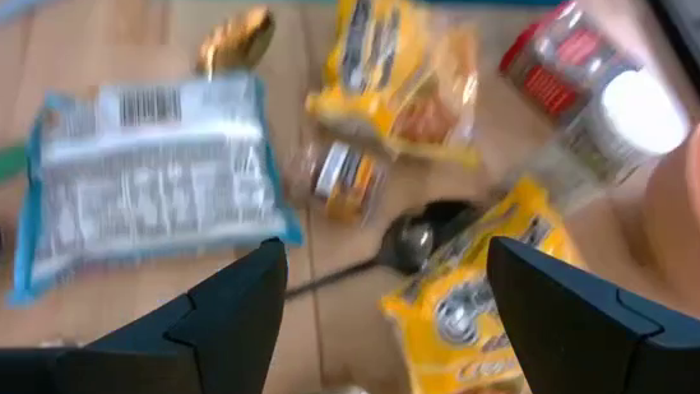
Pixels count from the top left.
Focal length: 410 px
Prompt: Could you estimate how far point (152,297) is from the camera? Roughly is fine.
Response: Estimated at 23 cm.

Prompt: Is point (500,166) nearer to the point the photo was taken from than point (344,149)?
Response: no

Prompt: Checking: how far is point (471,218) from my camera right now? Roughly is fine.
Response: Estimated at 24 cm.

